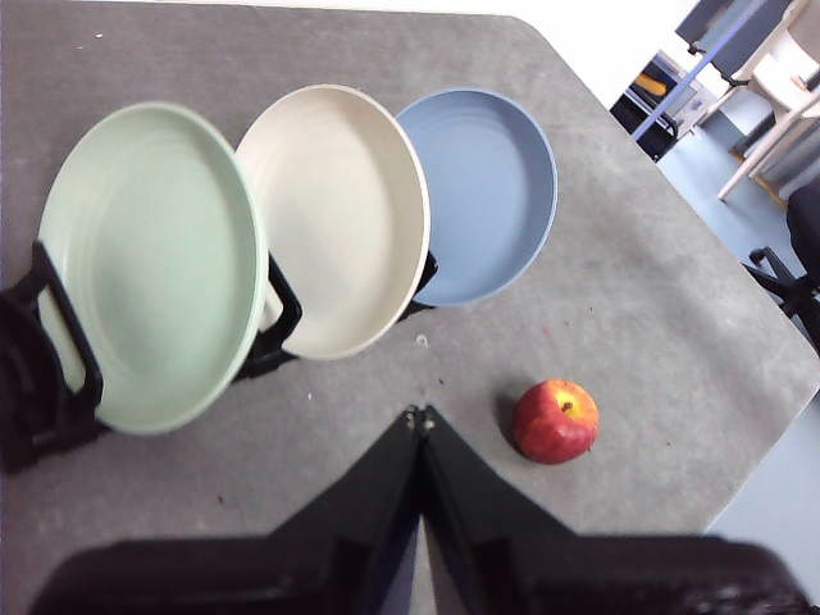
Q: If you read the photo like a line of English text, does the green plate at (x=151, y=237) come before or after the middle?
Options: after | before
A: before
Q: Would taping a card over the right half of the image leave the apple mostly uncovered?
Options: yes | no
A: no
